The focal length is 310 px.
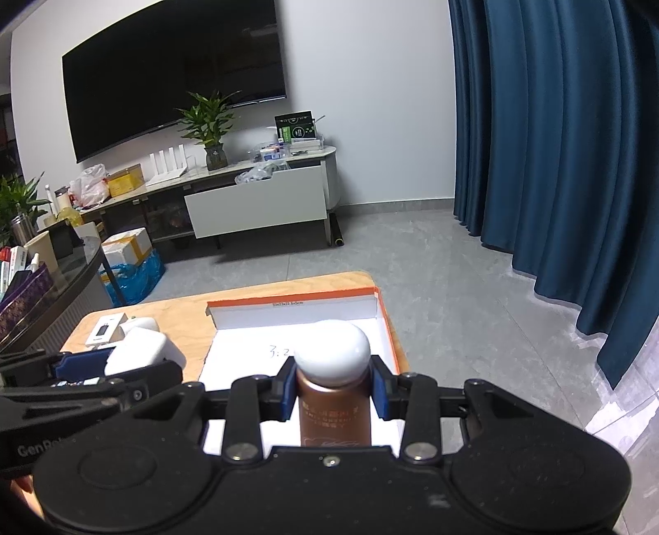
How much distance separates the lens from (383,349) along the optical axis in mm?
345

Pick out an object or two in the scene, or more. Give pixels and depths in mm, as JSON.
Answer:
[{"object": "potted plant", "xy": [210, 124], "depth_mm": 1192}, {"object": "large dark television", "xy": [173, 70], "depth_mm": 1160}, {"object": "brown bottle", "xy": [335, 416], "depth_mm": 112}, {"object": "white router", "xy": [167, 175], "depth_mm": 1418}, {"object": "low TV cabinet", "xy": [255, 202], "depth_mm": 1221}, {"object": "rounded white cap", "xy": [333, 354], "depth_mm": 106}]

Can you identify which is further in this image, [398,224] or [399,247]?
[398,224]

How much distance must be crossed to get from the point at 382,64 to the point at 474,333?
1.382 meters

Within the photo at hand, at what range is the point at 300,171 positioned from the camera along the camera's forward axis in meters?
1.163

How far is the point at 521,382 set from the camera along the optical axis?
2.316 feet

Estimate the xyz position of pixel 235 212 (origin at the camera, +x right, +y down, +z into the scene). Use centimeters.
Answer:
(-41.0, -33.1, 123.5)

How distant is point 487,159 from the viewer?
4.025 ft

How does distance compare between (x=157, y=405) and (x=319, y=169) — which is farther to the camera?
(x=319, y=169)

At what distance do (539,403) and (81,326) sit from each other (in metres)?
1.078

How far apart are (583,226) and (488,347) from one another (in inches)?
21.07

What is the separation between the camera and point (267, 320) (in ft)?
1.316

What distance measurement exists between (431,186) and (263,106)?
1.056 metres

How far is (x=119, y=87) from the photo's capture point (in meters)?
1.142

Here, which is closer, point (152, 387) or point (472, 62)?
point (152, 387)

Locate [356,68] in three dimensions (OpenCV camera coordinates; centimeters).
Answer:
(12.5, -114.9, 129.3)

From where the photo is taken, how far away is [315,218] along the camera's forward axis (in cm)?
127.5

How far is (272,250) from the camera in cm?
151.2
